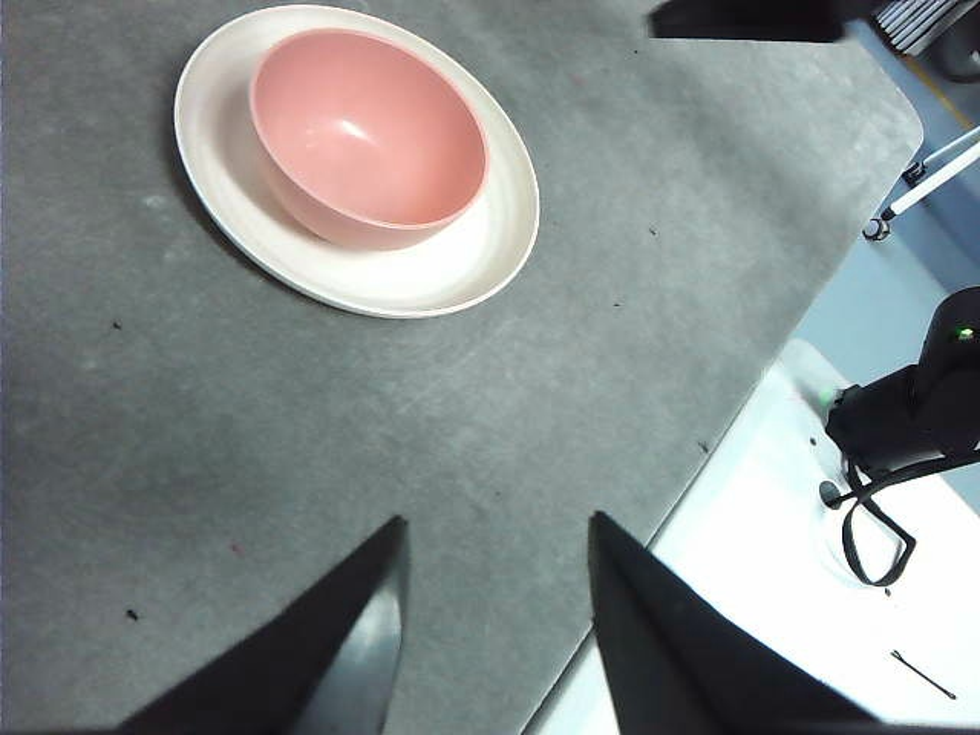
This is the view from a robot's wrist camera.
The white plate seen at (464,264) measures 20.2 centimetres across.
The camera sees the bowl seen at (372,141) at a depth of 41.1 centimetres.
